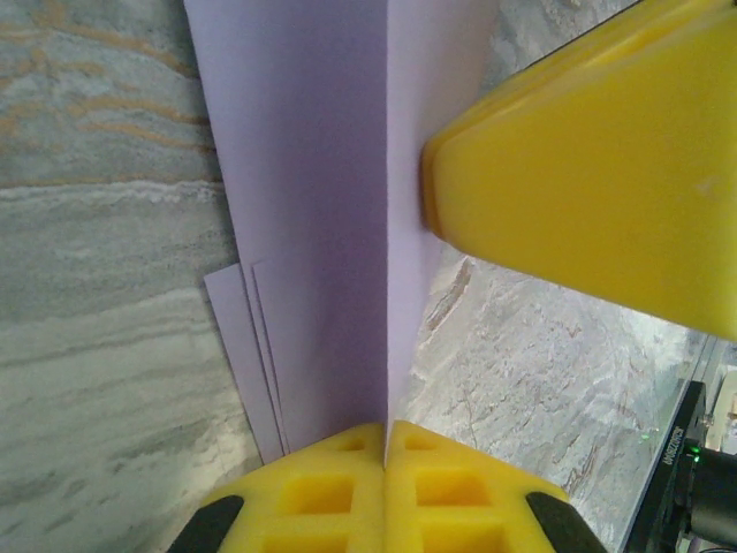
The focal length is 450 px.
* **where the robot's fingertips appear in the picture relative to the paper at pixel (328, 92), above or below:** below
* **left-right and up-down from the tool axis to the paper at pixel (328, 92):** left: 0.9 centimeters and up: 6.7 centimeters
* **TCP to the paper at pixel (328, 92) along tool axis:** 1.3 centimeters
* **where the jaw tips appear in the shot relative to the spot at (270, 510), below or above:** above
